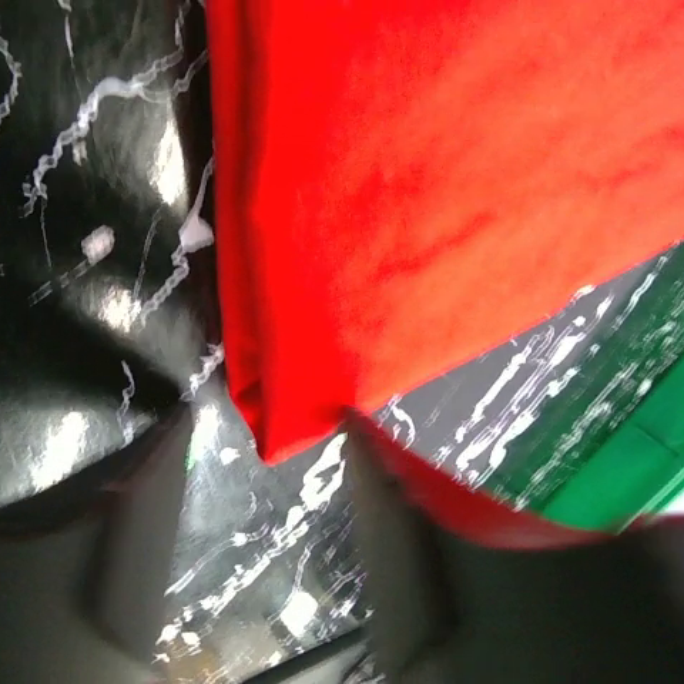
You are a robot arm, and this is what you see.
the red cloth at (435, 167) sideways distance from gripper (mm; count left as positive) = -39
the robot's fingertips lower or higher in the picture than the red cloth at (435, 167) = lower
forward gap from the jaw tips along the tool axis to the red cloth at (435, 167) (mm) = 32
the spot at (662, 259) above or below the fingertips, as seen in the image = above
